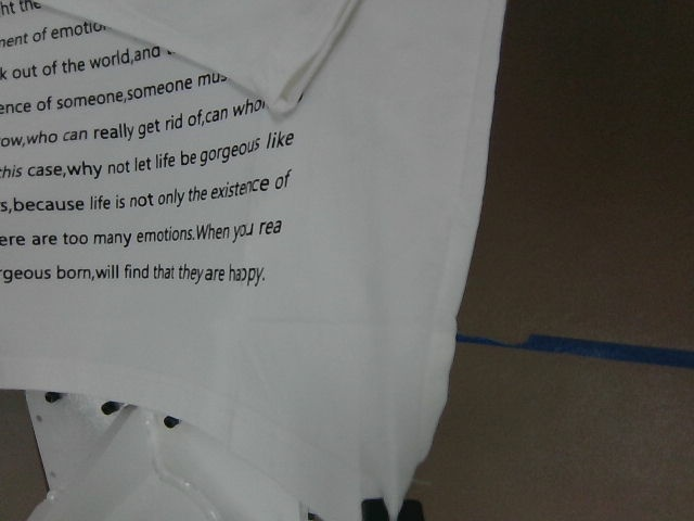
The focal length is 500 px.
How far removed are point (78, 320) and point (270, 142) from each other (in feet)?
0.451

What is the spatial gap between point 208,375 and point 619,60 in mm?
245

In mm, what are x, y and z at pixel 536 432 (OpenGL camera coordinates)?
(116, -107, -310)

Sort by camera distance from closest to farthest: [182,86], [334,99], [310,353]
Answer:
[310,353]
[334,99]
[182,86]

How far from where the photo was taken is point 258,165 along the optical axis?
0.753ft

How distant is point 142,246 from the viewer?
24.6 cm

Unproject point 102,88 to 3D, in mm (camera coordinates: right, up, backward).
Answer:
(-128, 88, -260)

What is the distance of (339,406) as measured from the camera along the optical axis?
0.182 m

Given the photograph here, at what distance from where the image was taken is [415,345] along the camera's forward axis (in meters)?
0.175

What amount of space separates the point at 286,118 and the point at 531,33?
130mm

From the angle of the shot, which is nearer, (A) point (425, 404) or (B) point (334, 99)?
(A) point (425, 404)

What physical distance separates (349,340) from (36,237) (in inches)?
7.38

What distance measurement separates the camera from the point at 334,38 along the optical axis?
0.226m

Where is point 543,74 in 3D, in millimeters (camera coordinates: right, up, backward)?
(98, 93, -251)

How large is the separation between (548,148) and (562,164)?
0.44 inches

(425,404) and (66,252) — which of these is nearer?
(425,404)

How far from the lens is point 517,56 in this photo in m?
0.253

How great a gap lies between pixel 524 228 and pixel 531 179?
0.027m

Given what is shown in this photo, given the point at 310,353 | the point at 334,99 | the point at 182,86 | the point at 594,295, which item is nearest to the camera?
the point at 310,353

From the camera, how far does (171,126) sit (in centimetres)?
24.8

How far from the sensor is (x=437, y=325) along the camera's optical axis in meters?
0.177

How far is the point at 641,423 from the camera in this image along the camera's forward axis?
289 millimetres

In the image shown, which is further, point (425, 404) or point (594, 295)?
point (594, 295)
